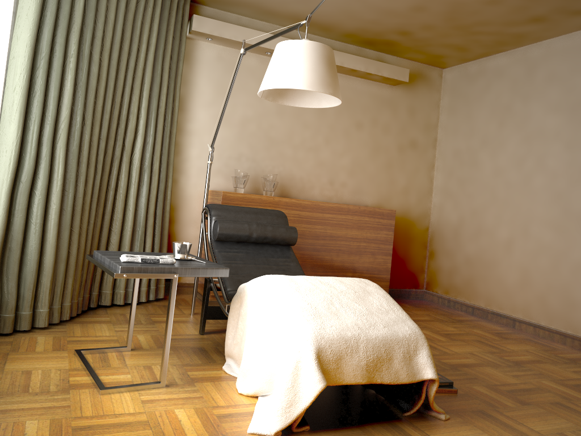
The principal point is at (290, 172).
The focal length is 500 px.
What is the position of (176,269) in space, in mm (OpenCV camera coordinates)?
(-510, 432, 2245)

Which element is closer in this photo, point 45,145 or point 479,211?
point 45,145

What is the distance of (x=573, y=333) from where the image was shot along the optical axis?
12.4 ft

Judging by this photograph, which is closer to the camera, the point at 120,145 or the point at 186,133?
the point at 120,145

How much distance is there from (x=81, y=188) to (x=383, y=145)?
3.03 meters

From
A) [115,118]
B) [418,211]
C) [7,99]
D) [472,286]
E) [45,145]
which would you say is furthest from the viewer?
[418,211]

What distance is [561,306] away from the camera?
12.8 ft

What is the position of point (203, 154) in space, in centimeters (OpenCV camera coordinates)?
(-75, -16, 432)

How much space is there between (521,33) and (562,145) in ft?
3.28

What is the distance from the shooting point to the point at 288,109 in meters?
4.66

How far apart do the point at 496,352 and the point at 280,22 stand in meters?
3.19

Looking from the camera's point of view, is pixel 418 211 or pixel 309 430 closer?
pixel 309 430

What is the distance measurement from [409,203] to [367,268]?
3.51 ft

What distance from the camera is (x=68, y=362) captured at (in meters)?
2.37

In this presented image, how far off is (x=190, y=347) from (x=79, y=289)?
0.91 metres

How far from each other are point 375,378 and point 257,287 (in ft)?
2.19

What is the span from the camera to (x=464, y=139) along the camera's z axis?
5.03 metres

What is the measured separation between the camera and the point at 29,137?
8.87 ft

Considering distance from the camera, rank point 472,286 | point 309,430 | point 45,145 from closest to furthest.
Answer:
1. point 309,430
2. point 45,145
3. point 472,286

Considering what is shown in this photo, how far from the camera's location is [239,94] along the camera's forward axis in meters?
4.46

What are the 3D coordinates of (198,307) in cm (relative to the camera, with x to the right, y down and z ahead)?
(-70, 102, 379)

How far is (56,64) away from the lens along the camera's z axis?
9.25 feet

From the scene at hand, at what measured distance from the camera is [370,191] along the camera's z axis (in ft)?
16.5
